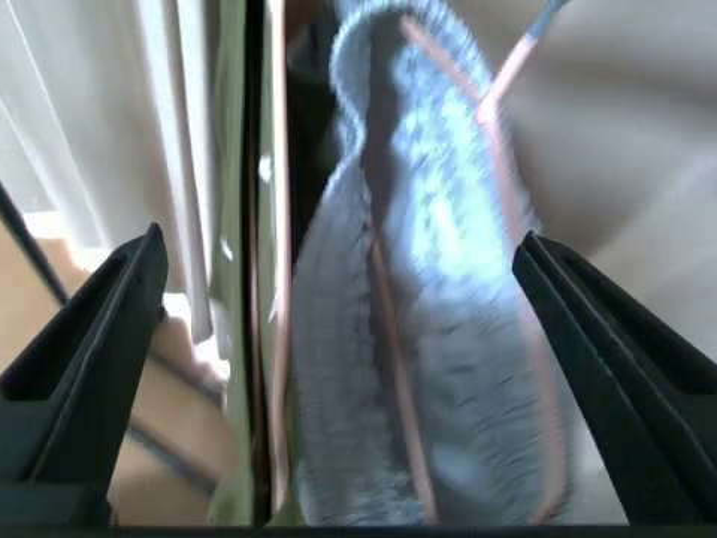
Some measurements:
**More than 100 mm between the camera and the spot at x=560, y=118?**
yes

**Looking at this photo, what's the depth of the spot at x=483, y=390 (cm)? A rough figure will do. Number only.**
20

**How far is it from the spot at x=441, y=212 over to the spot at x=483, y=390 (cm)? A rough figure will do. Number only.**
8

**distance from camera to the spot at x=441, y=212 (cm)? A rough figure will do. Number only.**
21

